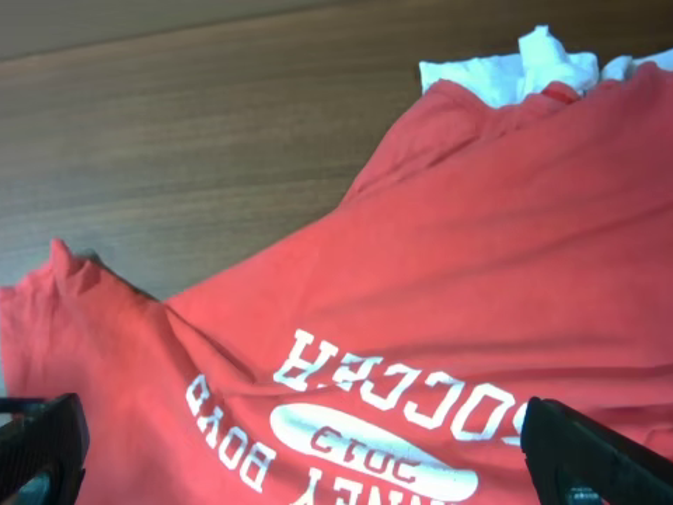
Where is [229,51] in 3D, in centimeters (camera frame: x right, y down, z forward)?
(-12.3, -22.9, 51.1)

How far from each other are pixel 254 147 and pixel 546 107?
0.272 m

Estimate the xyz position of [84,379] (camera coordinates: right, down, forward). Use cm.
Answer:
(-21.5, 10.8, 37.6)

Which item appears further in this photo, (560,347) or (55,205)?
(55,205)

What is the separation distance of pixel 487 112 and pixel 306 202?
184 millimetres

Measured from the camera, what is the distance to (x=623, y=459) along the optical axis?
0.227ft

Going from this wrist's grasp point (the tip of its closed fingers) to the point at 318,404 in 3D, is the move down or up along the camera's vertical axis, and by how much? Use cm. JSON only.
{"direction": "down", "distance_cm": 8.3}

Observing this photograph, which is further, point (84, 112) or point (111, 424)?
point (84, 112)

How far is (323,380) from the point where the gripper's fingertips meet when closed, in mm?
272

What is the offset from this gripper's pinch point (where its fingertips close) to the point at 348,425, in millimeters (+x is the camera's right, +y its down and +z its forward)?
(14, 95, 246)

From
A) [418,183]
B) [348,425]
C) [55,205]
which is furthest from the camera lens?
[55,205]

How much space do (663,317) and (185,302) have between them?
0.379 meters

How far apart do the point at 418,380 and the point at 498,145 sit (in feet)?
0.706

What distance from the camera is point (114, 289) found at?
404 millimetres

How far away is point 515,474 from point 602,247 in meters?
0.190

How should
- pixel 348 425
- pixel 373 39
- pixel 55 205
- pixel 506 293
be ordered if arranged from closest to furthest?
pixel 348 425 → pixel 506 293 → pixel 55 205 → pixel 373 39

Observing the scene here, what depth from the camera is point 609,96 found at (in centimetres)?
39.7

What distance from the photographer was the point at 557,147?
0.398m

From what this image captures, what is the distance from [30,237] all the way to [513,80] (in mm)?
501

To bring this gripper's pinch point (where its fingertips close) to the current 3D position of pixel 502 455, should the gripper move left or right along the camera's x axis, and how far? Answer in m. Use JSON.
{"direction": "right", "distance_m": 0.122}

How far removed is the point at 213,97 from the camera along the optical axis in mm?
486

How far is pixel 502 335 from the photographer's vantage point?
359 millimetres

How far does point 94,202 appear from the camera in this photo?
0.448 metres

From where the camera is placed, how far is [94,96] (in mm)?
505

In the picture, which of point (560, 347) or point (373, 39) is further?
point (373, 39)

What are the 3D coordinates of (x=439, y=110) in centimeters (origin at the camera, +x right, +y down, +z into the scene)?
(9.6, -13.3, 42.8)

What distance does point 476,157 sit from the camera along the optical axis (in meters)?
0.408
